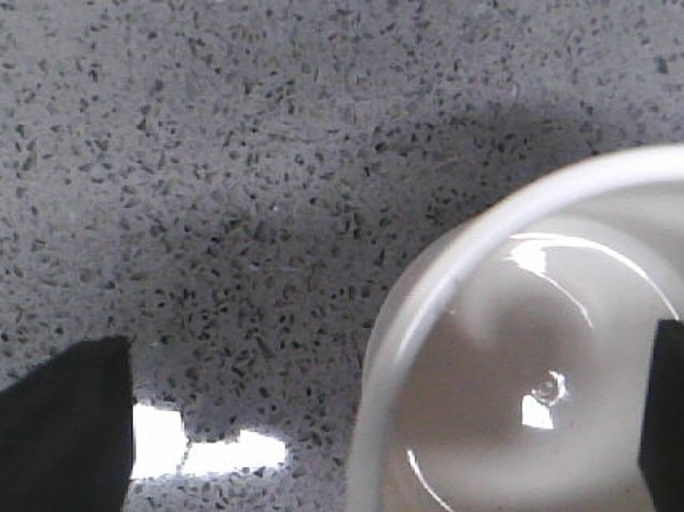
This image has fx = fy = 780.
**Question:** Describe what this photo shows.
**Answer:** A round white container with a glossy inside sits on the right, partly cut off by the edge of the photo. It rests on a grey surface covered in dark specks, with bright reflections near the bottom left. Dark gripper fingers poke in at the lower left and right edges.

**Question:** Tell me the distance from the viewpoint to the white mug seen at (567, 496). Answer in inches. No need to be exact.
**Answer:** 7

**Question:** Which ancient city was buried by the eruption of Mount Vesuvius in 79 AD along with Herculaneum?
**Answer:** Pompeii was buried by that eruption.

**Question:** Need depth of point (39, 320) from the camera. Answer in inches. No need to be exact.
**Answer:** 7

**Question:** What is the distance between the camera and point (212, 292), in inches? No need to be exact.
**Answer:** 7

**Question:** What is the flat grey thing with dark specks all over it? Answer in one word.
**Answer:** Countertop

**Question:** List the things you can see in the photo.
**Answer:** White round container, speckled grey surface, dark gripper fingers

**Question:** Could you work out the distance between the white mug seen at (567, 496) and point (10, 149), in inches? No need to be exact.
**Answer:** 6

